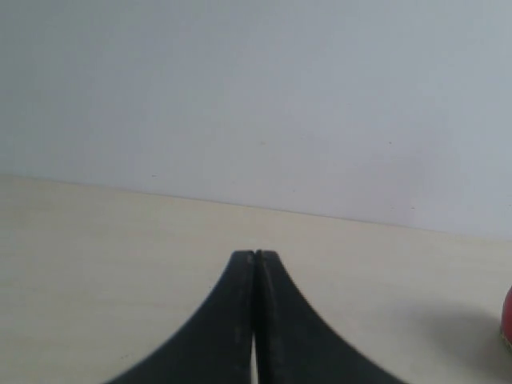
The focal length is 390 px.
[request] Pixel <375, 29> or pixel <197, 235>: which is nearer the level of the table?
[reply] Pixel <197, 235>.
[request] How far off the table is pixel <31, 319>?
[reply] 0 mm.
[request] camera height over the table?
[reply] 296 mm.
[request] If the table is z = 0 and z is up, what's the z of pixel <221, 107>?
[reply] 173 mm.
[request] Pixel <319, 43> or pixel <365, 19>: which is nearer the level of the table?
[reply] Pixel <319, 43>.
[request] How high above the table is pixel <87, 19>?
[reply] 262 mm.
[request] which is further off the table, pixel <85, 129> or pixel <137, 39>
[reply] Pixel <137, 39>.
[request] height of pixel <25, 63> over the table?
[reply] 185 mm.
